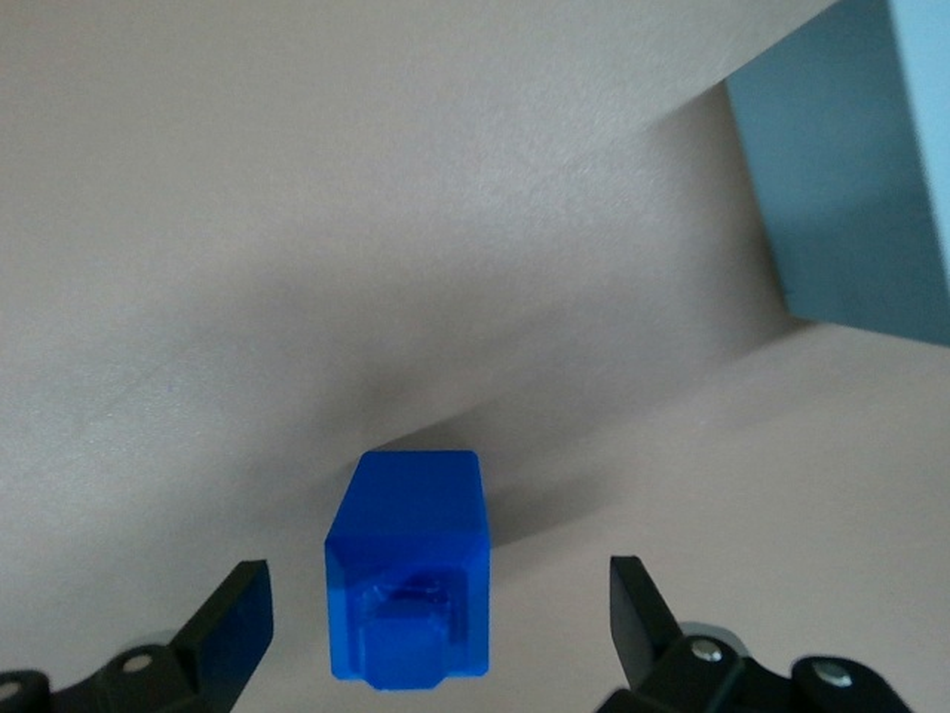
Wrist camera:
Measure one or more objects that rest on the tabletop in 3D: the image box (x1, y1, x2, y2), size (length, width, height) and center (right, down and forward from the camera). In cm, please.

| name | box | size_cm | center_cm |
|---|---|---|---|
| blue plastic block | [325, 452, 490, 691] | [4.5, 4.4, 8.4] | [-1.9, 6.3, 18.8] |

